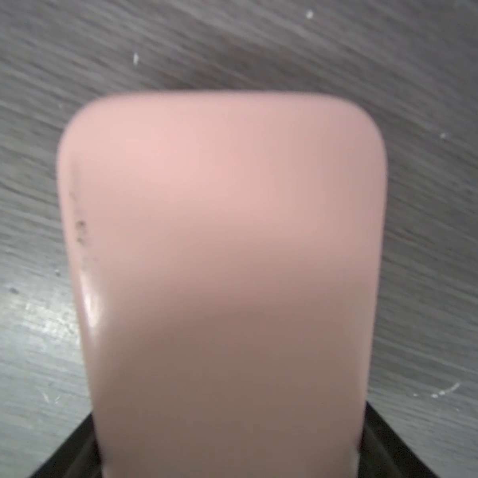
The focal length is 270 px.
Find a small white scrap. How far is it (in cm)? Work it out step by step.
Pixel: (448, 390)
Edge pixels: (432, 397), (460, 384)
Span in pixels = √((460 − 432)² + (397 − 384)²) = 31 px
Actual span ≈ 1.2 cm
Depth = focal length × actual span / span in pixels = 270 × 1.2 / 31 = 10.5 cm
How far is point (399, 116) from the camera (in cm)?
7.9
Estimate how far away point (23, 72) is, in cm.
7.1
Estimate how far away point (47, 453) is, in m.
0.100
